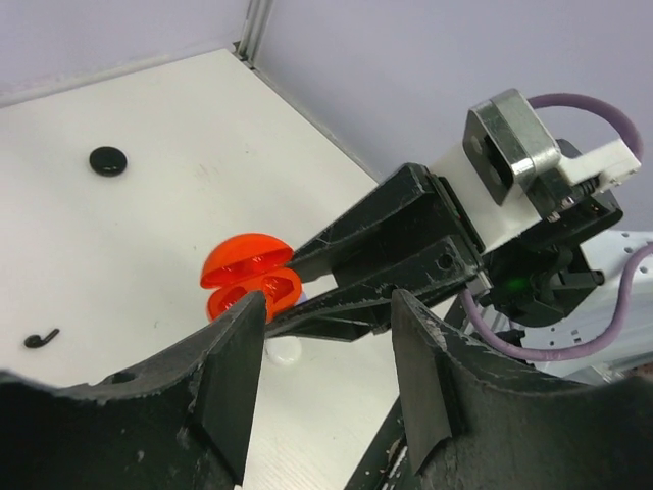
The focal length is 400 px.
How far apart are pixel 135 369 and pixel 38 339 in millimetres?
453

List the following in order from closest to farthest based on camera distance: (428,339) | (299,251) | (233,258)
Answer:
1. (428,339)
2. (233,258)
3. (299,251)

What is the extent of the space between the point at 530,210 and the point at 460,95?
580 millimetres

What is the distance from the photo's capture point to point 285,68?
881mm

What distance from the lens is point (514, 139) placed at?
0.562ft

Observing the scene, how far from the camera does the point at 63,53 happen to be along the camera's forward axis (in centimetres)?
58.6

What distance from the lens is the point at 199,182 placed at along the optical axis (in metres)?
0.64

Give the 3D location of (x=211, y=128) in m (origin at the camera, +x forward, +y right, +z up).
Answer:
(0.707, -0.216, 0.207)

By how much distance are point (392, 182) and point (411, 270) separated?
0.05 meters

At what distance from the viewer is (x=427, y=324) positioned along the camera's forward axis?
104mm

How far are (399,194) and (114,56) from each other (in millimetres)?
664

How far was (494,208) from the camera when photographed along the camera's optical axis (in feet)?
0.68

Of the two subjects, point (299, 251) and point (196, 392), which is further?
point (299, 251)

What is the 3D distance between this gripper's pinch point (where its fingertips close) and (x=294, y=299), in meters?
0.06

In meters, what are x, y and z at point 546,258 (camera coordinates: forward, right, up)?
(0.288, 0.156, -0.011)

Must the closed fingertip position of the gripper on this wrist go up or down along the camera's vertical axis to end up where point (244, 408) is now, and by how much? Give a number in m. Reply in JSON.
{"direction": "down", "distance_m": 0.027}

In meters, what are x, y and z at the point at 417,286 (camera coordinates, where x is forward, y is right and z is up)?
(0.206, 0.044, -0.022)

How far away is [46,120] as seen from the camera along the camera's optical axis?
578mm

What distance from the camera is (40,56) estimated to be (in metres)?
0.56

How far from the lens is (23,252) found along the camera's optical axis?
0.47 m

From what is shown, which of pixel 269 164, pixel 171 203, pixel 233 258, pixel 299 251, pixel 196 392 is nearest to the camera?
pixel 196 392

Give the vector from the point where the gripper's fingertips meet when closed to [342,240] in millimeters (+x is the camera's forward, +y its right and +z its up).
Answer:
(75, 8, 21)

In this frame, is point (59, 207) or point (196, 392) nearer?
point (196, 392)

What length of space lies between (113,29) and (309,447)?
0.68 meters

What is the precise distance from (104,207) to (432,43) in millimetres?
588

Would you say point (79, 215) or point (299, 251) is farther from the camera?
point (79, 215)

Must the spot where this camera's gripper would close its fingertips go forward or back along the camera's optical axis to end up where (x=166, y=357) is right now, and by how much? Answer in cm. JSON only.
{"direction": "back", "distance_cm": 6.5}
